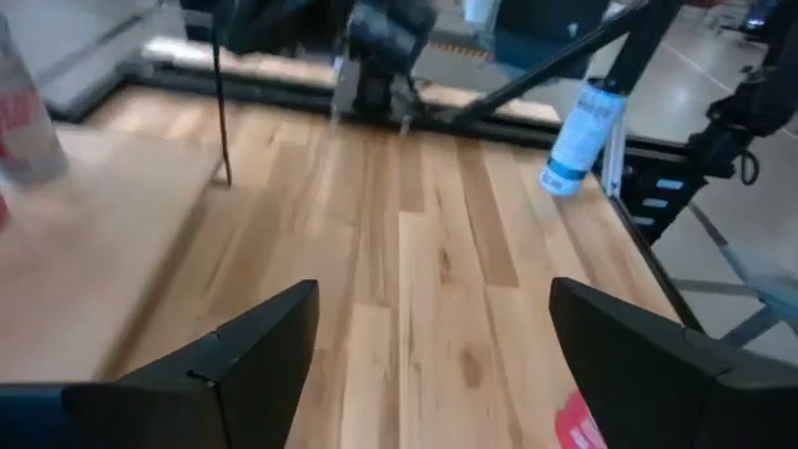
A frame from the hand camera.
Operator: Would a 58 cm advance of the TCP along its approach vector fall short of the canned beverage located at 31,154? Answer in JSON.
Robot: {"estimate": false}
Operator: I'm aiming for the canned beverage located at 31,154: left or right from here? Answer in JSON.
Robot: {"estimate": "left"}
